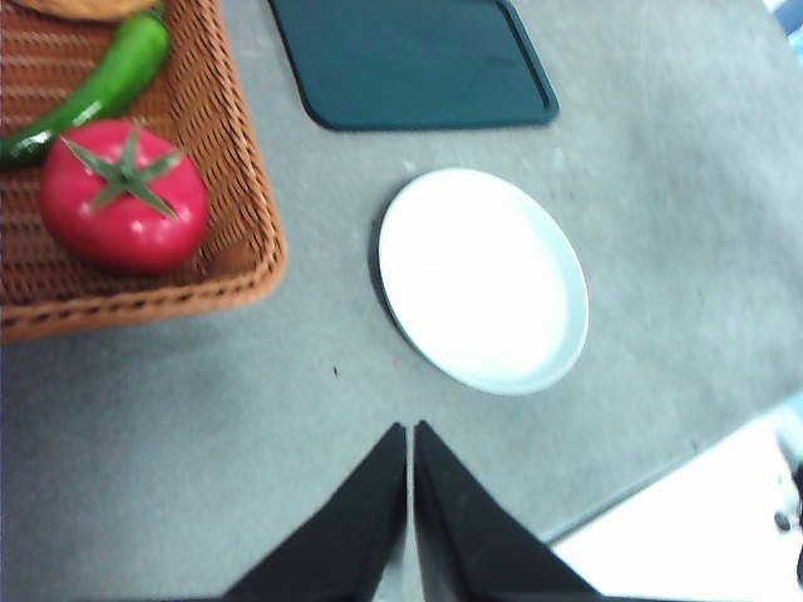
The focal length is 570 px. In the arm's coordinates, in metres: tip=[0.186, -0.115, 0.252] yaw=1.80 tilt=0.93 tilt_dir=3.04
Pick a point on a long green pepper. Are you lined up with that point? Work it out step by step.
Long green pepper: pixel (138, 53)
Spot straight below the gripper: (244, 549)
Offset right in the picture ~ -0.110 m
Offset up in the picture ~ 0.271 m
Picture right, in the arm's axes = (cos(yaw), sin(yaw)) = (cos(1.80), sin(1.80)) = (-0.227, 0.974)
Picture up, in the arm's axes = (-sin(yaw), cos(yaw)) = (-0.974, -0.227)
Move = offset right * picture right + offset up * picture up = -0.110 * (-0.227, 0.974) + 0.271 * (-0.974, -0.227) = (-0.239, -0.169) m
Goal = tip + move = (0.186, -0.115) + (-0.239, -0.169) = (-0.053, -0.284) m
Distance to move = sqrt((-0.239)**2 + (-0.169)**2) = 0.293 m
Lined up (within 0.02 m)? 0.293 >= 0.02, so no
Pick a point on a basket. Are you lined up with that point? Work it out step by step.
Basket: pixel (193, 105)
Spot straight below the gripper: (244, 549)
Offset right in the picture ~ -0.074 m
Offset up in the picture ~ 0.251 m
Picture right, in the arm's axes = (cos(yaw), sin(yaw)) = (cos(1.80), sin(1.80)) = (-0.227, 0.974)
Picture up, in the arm's axes = (-sin(yaw), cos(yaw)) = (-0.974, -0.227)
Move = offset right * picture right + offset up * picture up = -0.074 * (-0.227, 0.974) + 0.251 * (-0.974, -0.227) = (-0.228, -0.129) m
Goal = tip + move = (0.186, -0.115) + (-0.228, -0.129) = (-0.042, -0.244) m
Distance to move = sqrt((-0.228)**2 + (-0.129)**2) = 0.262 m
Lined up (within 0.02 m)? 0.262 >= 0.02, so no
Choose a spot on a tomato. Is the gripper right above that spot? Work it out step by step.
Tomato: pixel (123, 200)
Spot straight below the gripper: (244, 549)
Offset right in the picture ~ -0.091 m
Offset up in the picture ~ 0.144 m
Picture right, in the arm's axes = (cos(yaw), sin(yaw)) = (cos(1.80), sin(1.80)) = (-0.227, 0.974)
Picture up, in the arm's axes = (-sin(yaw), cos(yaw)) = (-0.974, -0.227)
Move = offset right * picture right + offset up * picture up = -0.091 * (-0.227, 0.974) + 0.144 * (-0.974, -0.227) = (-0.120, -0.121) m
Goal = tip + move = (0.186, -0.115) + (-0.120, -0.121) = (0.066, -0.236) m
Distance to move = sqrt((-0.120)**2 + (-0.121)**2) = 0.170 m
Lined up (within 0.02 m)? 0.170 >= 0.02, so no
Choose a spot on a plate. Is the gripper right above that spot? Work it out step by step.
Plate: pixel (483, 281)
Spot straight below the gripper: (244, 549)
Offset right in the picture ~ 0.157 m
Offset up in the picture ~ 0.199 m
Picture right, in the arm's axes = (cos(yaw), sin(yaw)) = (cos(1.80), sin(1.80)) = (-0.227, 0.974)
Picture up, in the arm's axes = (-sin(yaw), cos(yaw)) = (-0.974, -0.227)
Move = offset right * picture right + offset up * picture up = 0.157 * (-0.227, 0.974) + 0.199 * (-0.974, -0.227) = (-0.229, 0.108) m
Goal = tip + move = (0.186, -0.115) + (-0.229, 0.108) = (-0.043, -0.007) m
Distance to move = sqrt((-0.229)**2 + 0.108**2) = 0.253 m
Lined up (within 0.02 m)? 0.253 >= 0.02, so no
